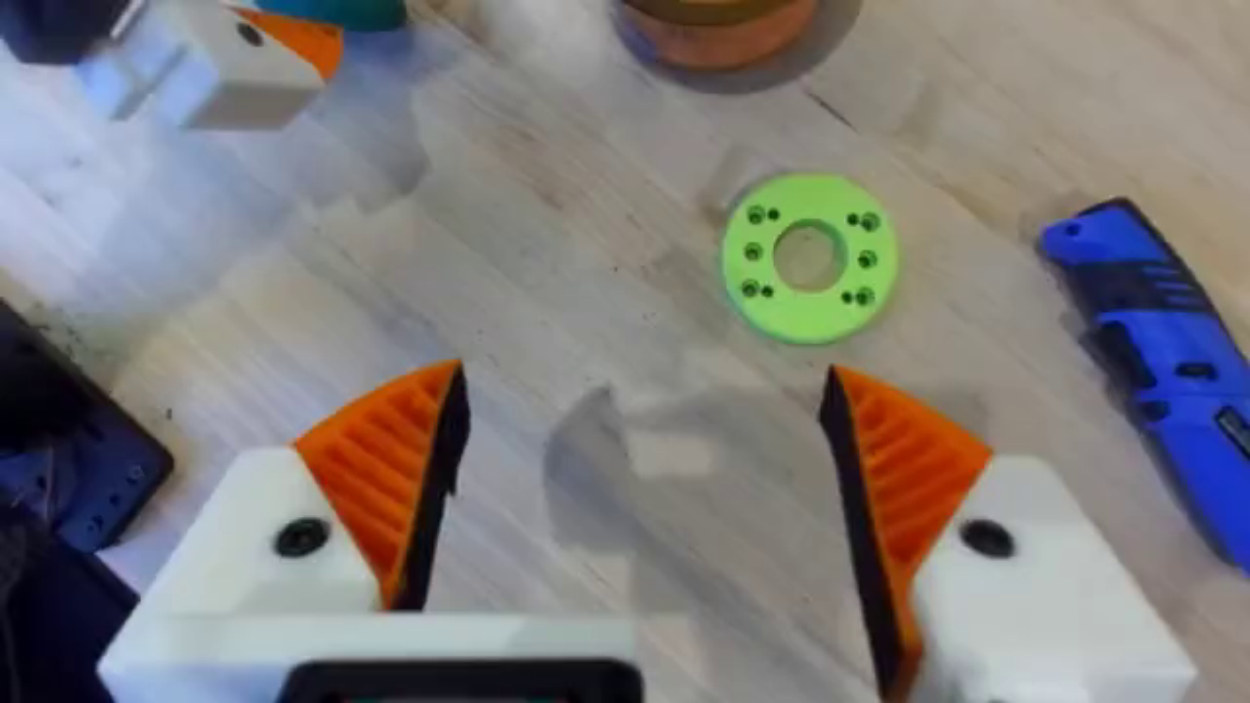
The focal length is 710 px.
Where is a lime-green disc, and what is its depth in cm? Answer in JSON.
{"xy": [809, 258], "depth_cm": 38.1}
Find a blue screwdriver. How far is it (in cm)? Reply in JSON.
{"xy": [1153, 362], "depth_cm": 33.8}
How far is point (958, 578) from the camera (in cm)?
15.4
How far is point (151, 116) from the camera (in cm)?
42.0
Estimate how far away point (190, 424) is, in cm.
40.7
